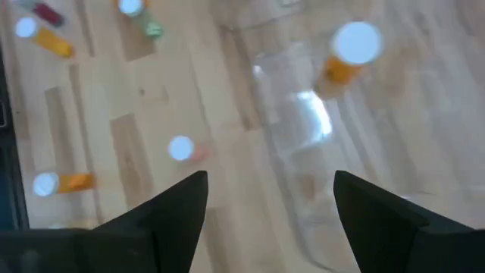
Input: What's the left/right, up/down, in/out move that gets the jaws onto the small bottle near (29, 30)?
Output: left: 27.2 cm, up: 7.3 cm, forward: 22.6 cm
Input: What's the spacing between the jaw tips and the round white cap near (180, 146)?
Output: 17.2 cm
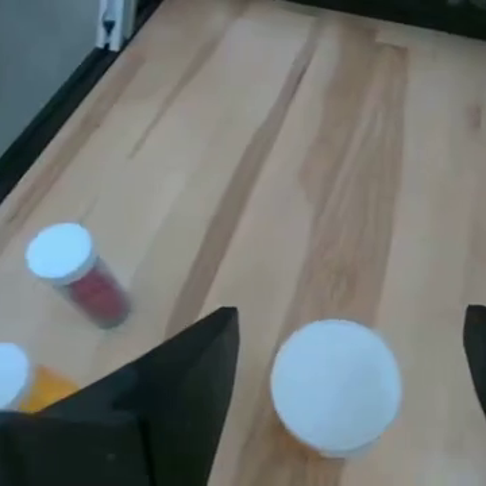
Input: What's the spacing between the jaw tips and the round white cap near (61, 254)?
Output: 12.8 cm
